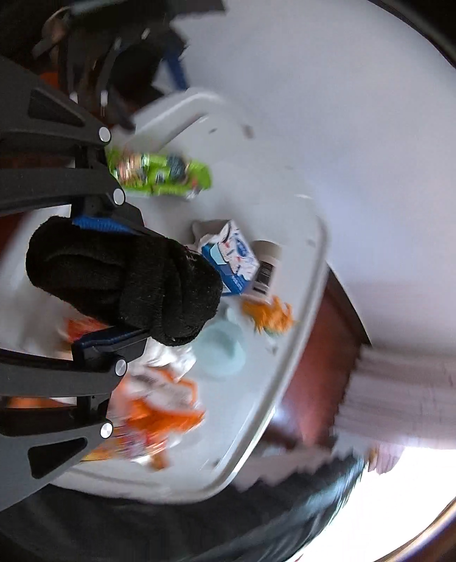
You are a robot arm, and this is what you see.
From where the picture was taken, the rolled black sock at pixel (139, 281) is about 4 inches away.
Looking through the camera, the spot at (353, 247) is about 31 inches away.
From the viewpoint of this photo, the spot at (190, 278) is 4 inches away.
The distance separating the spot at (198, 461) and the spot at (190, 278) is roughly 13 inches.
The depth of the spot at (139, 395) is 7 inches.
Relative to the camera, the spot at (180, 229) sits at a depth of 10 inches.
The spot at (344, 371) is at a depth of 56 inches.
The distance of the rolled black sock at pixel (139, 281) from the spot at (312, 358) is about 50 inches.
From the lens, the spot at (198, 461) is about 10 inches away.
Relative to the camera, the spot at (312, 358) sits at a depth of 44 inches.
